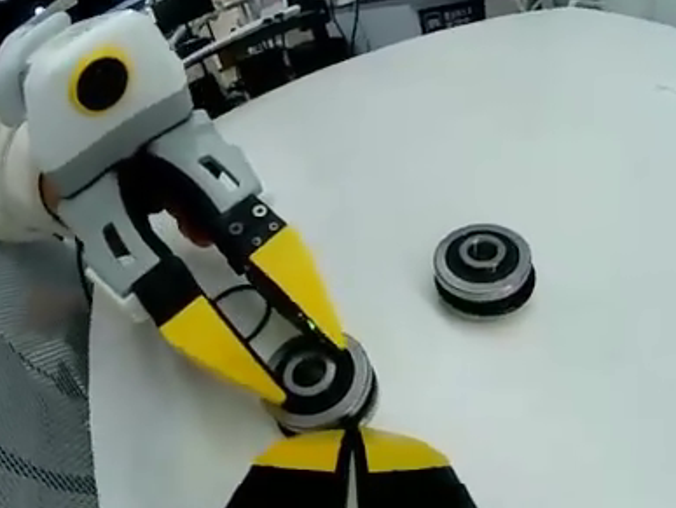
As seen in the photo, which lies farther from the camera: point 610,393 or point 91,203?
Point 91,203.
How far is point 610,393 away from the metal wheel near 320,377? In inches, please. Roughly is fine.
4 inches.
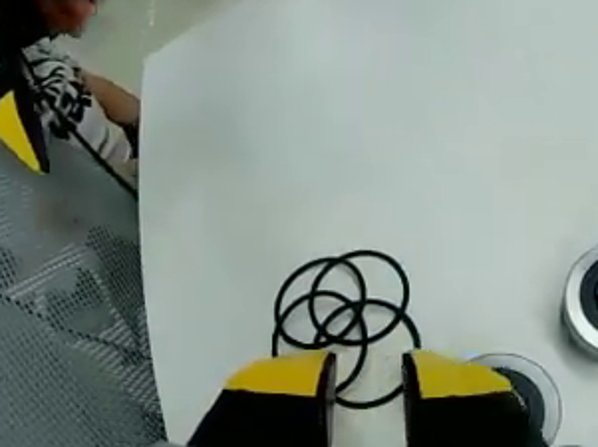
As seen in the photo, which lies farther from the camera: point 535,440 or point 189,356?
Point 189,356.
How far is point 219,102 away from point 535,440? In inches, please. Roughly is fine.
12 inches.
